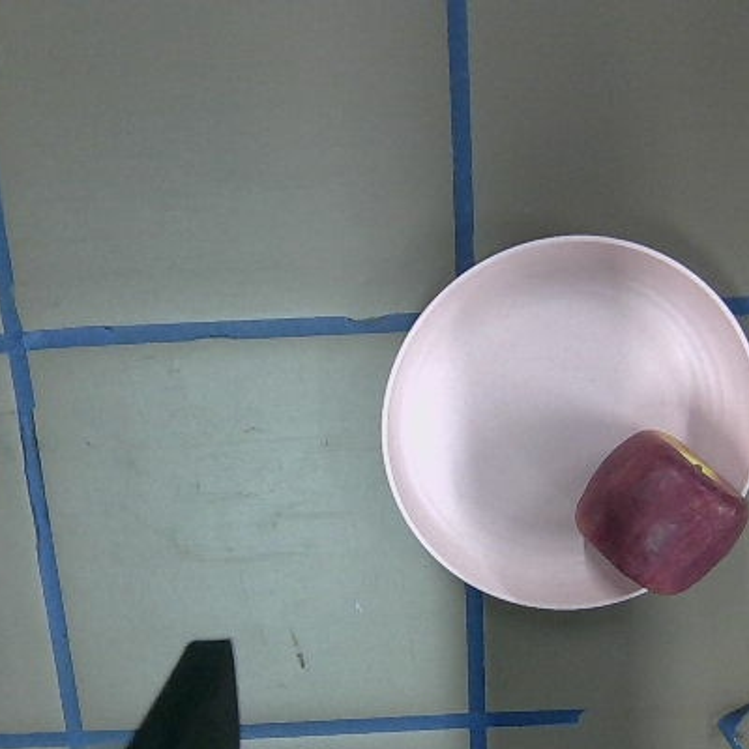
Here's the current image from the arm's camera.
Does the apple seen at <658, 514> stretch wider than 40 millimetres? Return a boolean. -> true
